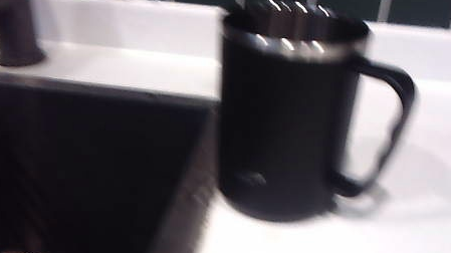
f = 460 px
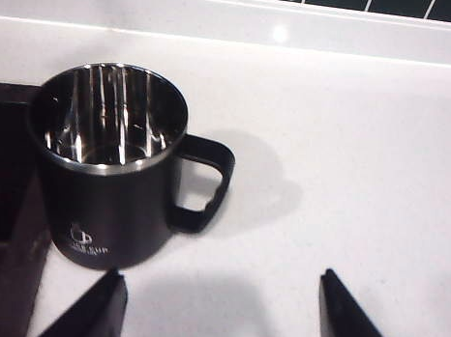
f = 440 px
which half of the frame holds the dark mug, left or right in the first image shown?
right

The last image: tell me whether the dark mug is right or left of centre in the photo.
left

